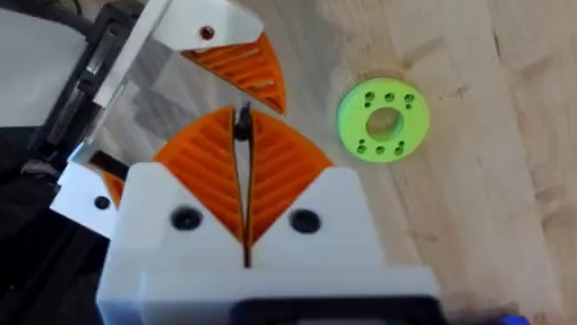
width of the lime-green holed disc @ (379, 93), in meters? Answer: 0.090 m
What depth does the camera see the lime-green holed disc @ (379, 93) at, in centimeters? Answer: 40.4 cm
